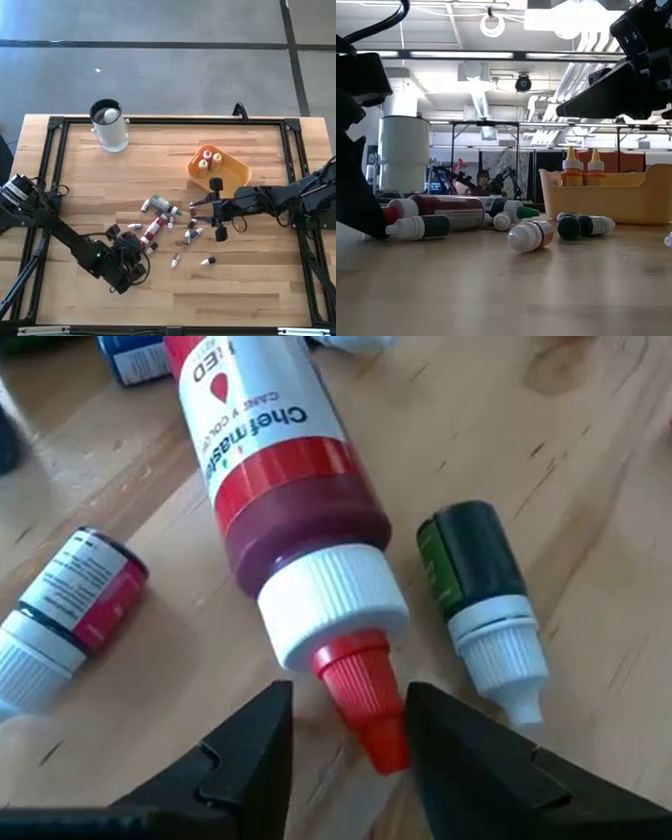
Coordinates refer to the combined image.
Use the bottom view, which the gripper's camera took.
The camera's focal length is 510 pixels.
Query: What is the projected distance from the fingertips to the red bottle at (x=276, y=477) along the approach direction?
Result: Roughly 0.5 centimetres
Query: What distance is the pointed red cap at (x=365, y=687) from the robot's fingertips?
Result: Roughly 1.8 centimetres
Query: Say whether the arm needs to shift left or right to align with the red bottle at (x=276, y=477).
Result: Left
